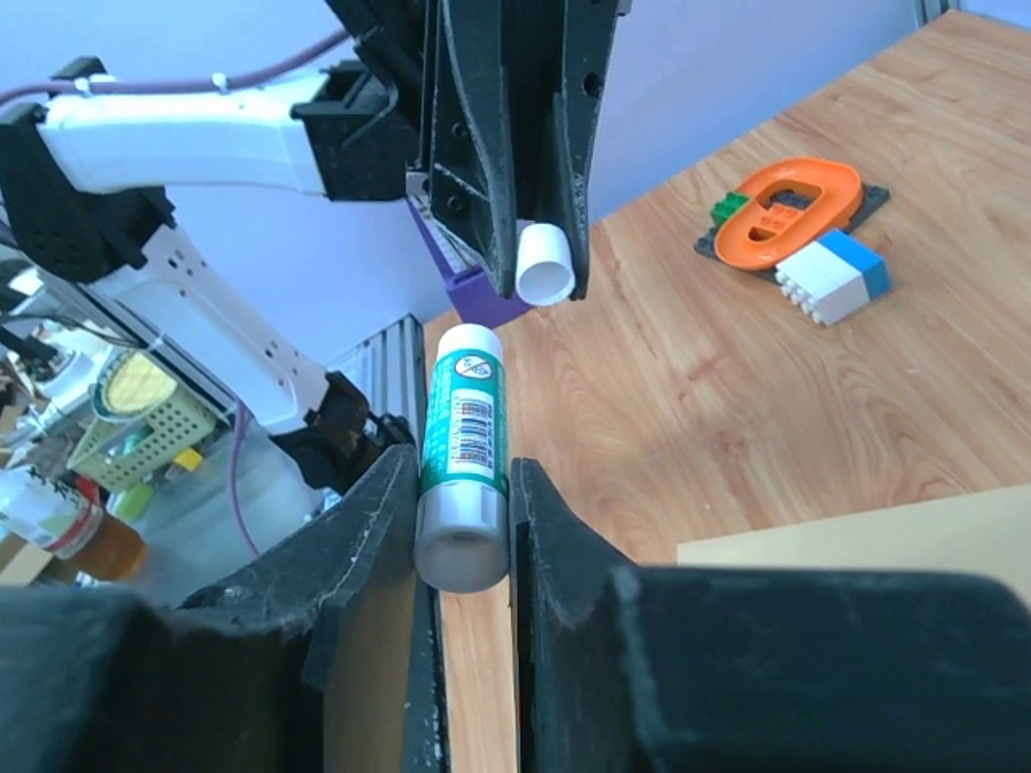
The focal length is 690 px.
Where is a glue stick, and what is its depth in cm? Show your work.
Location: (464, 458)
Edge pixels: (422, 458), (508, 458)
Size in the image = 508 − 422 = 86 px
Real size ≈ 1.8 cm
Distance = focal length × real size ÷ size in the image = 690 × 1.8 ÷ 86 = 14.4 cm
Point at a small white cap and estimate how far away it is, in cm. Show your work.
Location: (545, 277)
Edge pixels: (545, 224), (545, 305)
Size in the image = 305 − 224 = 81 px
Real size ≈ 2.7 cm
Distance = focal length × real size ÷ size in the image = 690 × 2.7 ÷ 81 = 23.0 cm
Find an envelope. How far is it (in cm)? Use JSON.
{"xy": [986, 532], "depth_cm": 39.7}
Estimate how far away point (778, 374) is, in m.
0.555
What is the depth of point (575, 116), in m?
0.252
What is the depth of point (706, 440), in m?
0.550
